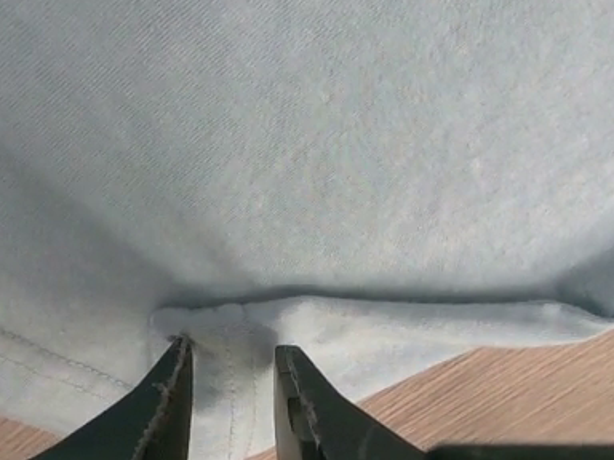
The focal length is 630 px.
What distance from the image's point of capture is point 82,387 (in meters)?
0.155

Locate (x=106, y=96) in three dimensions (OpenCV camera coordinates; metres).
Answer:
(-0.037, -0.024, 0.114)

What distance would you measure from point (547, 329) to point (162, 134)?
0.122m

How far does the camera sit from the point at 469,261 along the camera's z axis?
6.61 inches

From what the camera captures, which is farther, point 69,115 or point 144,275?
point 144,275

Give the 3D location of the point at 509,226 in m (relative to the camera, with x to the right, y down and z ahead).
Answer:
(0.051, -0.001, 0.165)

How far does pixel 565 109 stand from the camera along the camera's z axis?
0.149m

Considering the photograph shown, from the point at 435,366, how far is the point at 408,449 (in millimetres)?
117

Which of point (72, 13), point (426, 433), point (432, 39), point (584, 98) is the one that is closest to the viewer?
point (72, 13)

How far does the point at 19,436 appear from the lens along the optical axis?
0.161 metres

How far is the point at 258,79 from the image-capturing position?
122 mm

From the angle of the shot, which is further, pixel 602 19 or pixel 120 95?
pixel 602 19

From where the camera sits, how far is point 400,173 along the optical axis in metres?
0.145

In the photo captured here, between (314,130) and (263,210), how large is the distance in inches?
0.84

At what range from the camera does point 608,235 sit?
0.177 metres

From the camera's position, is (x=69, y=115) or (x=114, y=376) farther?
(x=114, y=376)

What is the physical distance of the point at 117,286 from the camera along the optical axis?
5.52 inches

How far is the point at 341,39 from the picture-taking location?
12.2cm

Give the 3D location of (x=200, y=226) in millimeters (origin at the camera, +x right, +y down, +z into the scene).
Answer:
(-24, -1, 138)

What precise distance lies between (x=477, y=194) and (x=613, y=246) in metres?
0.052

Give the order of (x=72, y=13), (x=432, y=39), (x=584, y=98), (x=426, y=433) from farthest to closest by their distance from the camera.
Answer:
1. (x=426, y=433)
2. (x=584, y=98)
3. (x=432, y=39)
4. (x=72, y=13)

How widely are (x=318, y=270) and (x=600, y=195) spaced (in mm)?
75
